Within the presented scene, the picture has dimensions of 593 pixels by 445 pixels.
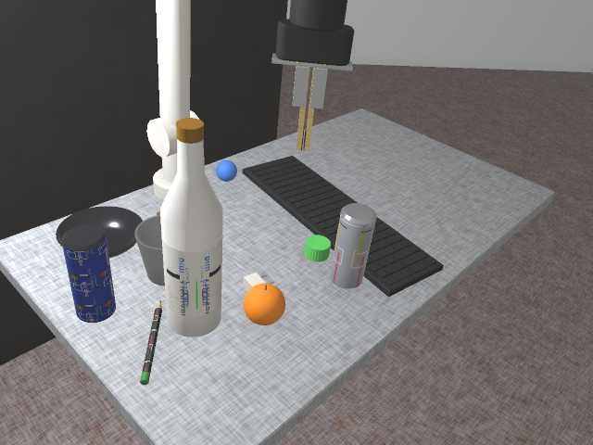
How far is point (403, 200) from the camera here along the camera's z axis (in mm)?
1069

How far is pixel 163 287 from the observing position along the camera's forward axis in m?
0.794

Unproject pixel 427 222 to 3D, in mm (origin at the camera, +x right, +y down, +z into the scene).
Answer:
(253, 1, 1010)

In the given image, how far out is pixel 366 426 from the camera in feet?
4.334

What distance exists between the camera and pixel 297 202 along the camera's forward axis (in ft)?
3.261

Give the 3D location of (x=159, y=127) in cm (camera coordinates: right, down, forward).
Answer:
(-23.6, -16.4, 90.5)

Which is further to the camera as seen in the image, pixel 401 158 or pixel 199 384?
pixel 401 158

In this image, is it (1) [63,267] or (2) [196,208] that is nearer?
(2) [196,208]

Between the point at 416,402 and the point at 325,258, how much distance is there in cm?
71.6

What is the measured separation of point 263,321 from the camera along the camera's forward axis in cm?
72.5

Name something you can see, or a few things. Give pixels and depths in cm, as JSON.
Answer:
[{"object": "bottle", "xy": [192, 239], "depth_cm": 62.4}, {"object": "cap", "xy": [317, 247], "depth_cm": 87.1}, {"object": "can", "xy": [352, 245], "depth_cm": 77.7}, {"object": "pencil", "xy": [151, 345], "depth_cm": 68.9}]

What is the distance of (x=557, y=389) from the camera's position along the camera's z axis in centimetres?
147.7

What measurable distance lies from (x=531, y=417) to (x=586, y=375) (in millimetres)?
276

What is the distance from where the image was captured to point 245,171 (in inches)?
42.62

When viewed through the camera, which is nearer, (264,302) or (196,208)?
(196,208)

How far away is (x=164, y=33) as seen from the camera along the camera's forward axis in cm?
81.8

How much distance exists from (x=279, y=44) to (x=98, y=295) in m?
0.401

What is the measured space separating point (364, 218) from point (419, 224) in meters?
0.278
